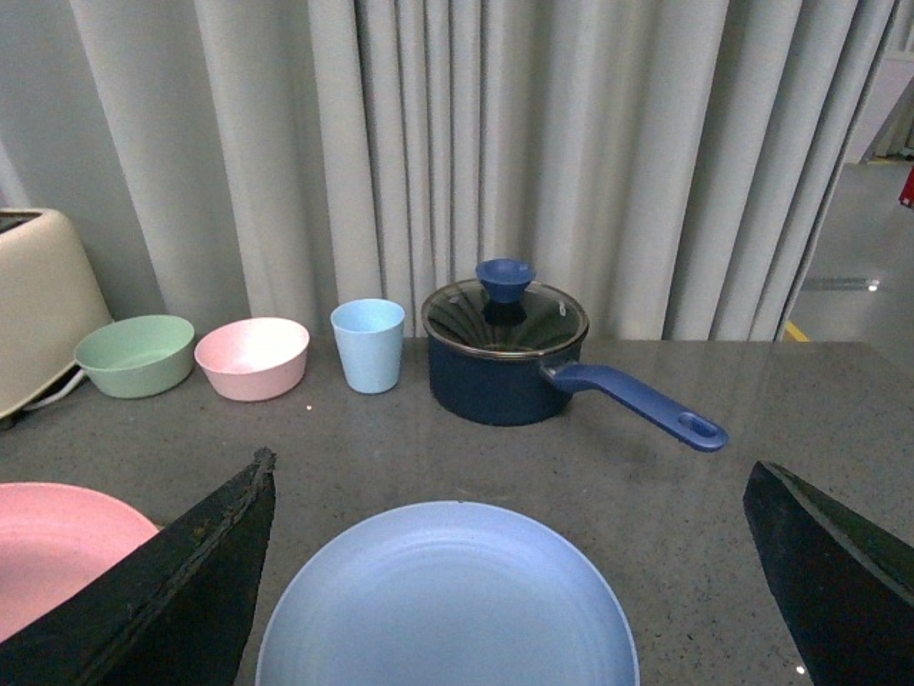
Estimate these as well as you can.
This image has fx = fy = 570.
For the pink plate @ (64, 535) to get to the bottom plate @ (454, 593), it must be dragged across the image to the right.
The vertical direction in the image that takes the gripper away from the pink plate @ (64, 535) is up.
